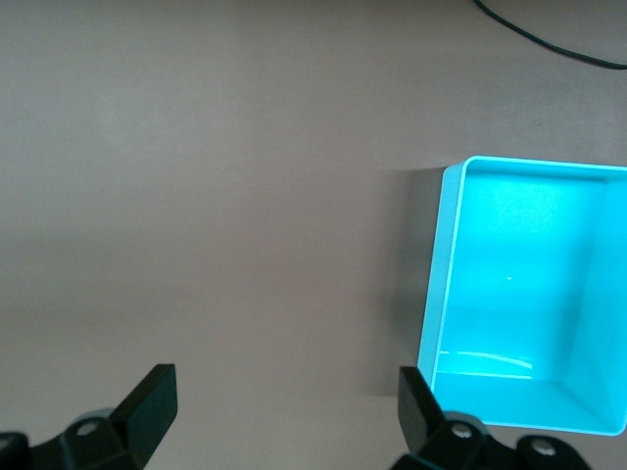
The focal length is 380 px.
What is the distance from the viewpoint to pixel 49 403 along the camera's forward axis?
1.896ft

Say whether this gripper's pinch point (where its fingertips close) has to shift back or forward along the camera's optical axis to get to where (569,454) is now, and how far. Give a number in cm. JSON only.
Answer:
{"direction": "back", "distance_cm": 7.1}

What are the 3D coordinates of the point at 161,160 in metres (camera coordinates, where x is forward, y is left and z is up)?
(0.516, 0.211, 0.104)

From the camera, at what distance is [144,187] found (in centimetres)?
52.2

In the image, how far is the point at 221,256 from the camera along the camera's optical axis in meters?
0.54

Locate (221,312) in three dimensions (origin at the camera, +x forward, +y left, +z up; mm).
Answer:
(549, 136, -111)

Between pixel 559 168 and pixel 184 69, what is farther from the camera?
pixel 184 69

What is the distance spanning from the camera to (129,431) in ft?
0.37

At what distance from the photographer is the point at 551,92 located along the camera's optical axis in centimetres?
49.1

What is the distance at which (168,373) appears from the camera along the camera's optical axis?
14.3 cm

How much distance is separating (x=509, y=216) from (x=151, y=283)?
513 mm

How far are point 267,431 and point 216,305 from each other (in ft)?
0.70

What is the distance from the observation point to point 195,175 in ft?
1.70

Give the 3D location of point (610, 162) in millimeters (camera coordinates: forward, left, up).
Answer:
(504, -396, 100)

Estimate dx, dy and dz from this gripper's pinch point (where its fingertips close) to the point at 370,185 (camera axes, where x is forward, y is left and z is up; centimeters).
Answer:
(35.1, -8.5, 12.9)

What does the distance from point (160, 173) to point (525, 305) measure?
545 mm

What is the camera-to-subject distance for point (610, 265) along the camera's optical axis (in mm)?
498

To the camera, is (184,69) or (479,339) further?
(479,339)

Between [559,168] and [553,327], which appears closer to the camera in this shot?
[559,168]

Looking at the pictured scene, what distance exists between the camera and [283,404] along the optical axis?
56.9 cm

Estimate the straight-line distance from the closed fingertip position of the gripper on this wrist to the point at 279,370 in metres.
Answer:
0.42

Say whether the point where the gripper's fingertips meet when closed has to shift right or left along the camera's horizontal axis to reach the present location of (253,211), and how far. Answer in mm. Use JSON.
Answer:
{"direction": "left", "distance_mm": 76}

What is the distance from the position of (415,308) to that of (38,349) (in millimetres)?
564

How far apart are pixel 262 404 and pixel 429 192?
39.7 centimetres

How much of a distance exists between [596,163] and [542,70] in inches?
5.72

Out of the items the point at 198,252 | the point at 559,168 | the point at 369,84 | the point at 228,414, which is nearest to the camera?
the point at 559,168

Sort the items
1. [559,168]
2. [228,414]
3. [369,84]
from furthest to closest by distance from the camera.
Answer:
[228,414] > [369,84] > [559,168]
